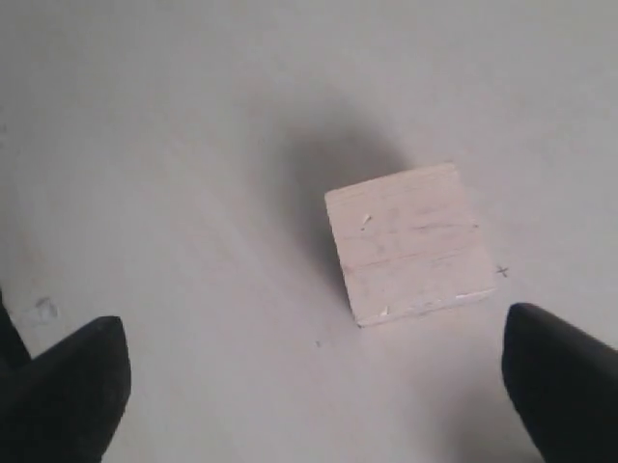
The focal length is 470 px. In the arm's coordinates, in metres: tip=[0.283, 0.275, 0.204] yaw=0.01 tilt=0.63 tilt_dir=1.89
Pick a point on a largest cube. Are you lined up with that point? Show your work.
Largest cube: pixel (406, 242)
Spot straight below the gripper: (372, 335)
Offset right in the picture ≈ 0.025 m
Offset up in the picture ≈ 0.053 m
Picture right, in the arm's axes = (cos(yaw), sin(yaw)) = (cos(0.01), sin(0.01)) = (1.000, 0.010)
Picture up, in the arm's axes = (-sin(yaw), cos(yaw)) = (-0.010, 1.000)
Move = offset right × picture right + offset up × picture up = 0.025 × (1.000, 0.010) + 0.053 × (-0.010, 1.000) = (0.024, 0.053) m
New position = tip + move = (0.283, 0.275) + (0.024, 0.053) = (0.307, 0.328) m
Length of the move = √(0.024² + 0.053²) = 0.058 m
Lined up (within 0.02 m)? 0.058 ≥ 0.02, so no
